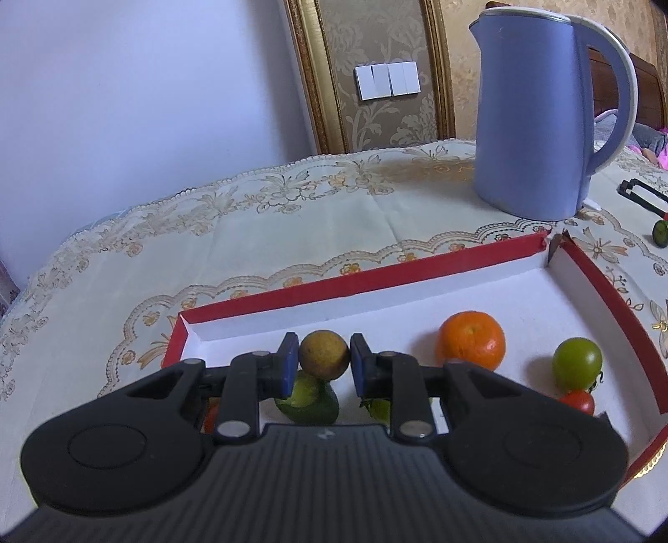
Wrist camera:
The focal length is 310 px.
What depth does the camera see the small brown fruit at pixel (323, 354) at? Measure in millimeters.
Roughly 137 mm from the viewpoint.

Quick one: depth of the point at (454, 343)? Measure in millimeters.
Maybe 160 mm.

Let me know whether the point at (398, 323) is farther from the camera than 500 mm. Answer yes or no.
No.

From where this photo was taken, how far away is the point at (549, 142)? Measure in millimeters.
That's 233 mm.

